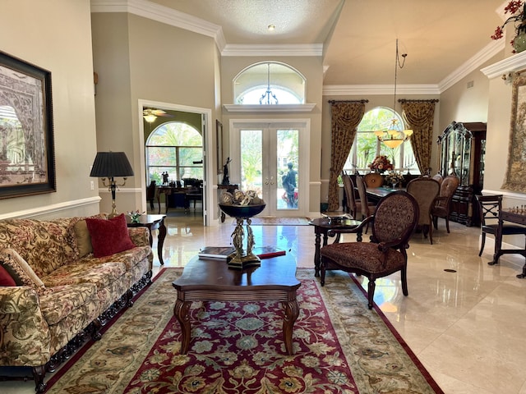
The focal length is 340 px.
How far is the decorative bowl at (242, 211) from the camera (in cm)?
265.4
